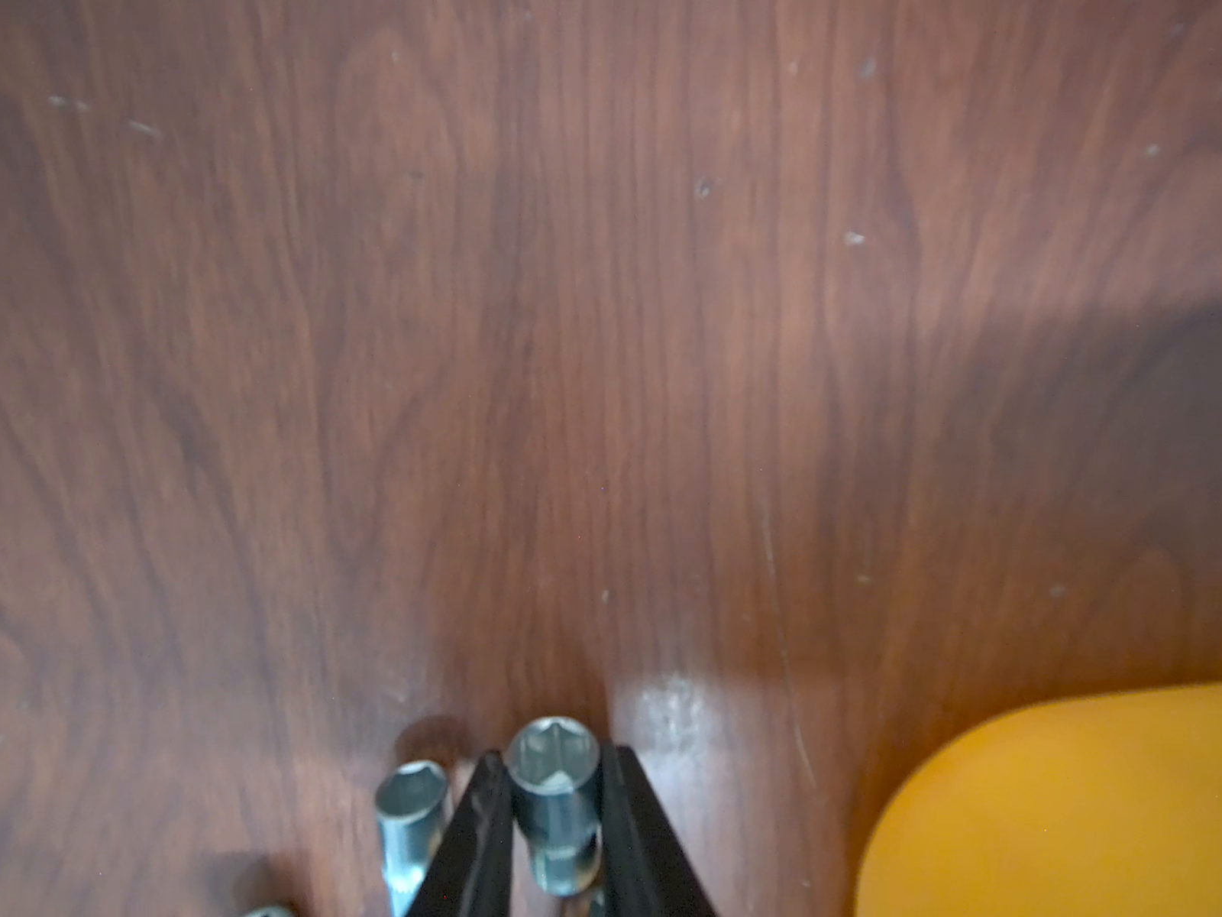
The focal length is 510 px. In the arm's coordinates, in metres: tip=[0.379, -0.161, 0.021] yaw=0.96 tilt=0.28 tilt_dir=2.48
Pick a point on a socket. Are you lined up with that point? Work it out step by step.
Socket: pixel (558, 792)
Spot straight below the gripper: (564, 755)
Gap right in the image: about 0.000 m
Gap up in the image: about 0.002 m
Image right, in the arm's axes = (cos(yaw), sin(yaw)) = (cos(0.96), sin(0.96)) = (0.574, 0.819)
Image up, in the arm's axes = (-sin(yaw), cos(yaw)) = (-0.819, 0.574)
Move = gap right * image right + gap up * image up = 0.000 * (0.574, 0.819) + 0.002 * (-0.819, 0.574) = (-0.002, 0.001) m
Goal = tip + move = (0.379, -0.161) + (-0.002, 0.001) = (0.377, -0.160) m
Length of the move = sqrt((-0.002)^2 + 0.001^2) = 0.002 m
Lined up (within 0.02 m)? 0.002 < 0.02, so yes
